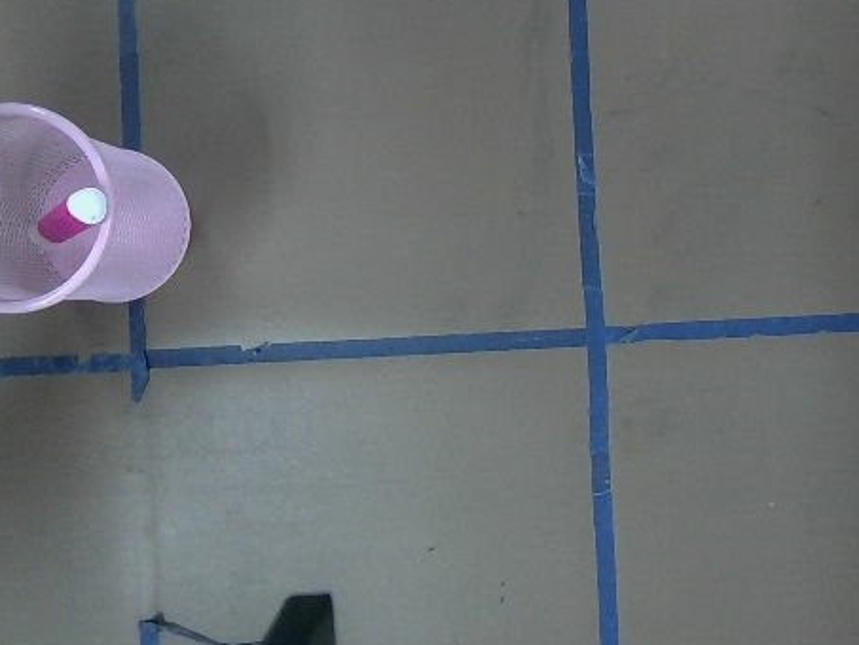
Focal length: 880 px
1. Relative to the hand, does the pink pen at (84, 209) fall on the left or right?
left
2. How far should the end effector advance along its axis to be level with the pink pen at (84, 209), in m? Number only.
0.211
